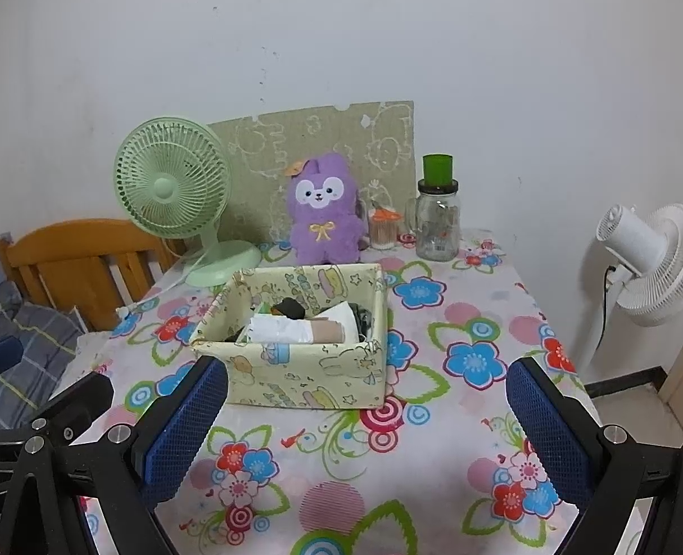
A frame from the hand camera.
[INFO] depth reading for point <460, 541>: 210 mm
[INFO] point <471, 314> distance from viewpoint: 471 mm
[INFO] point <569, 416> observed depth: 69 mm
[INFO] real distance point <569, 416> to point <471, 314>: 423 mm
[INFO] 3D distance between point <338, 172> and point <464, 231>: 300 mm
[INFO] larger camera distance point <374, 411> or point <338, 172>: Point <338, 172>
[INFO] point <464, 231> camera depth: 713 mm
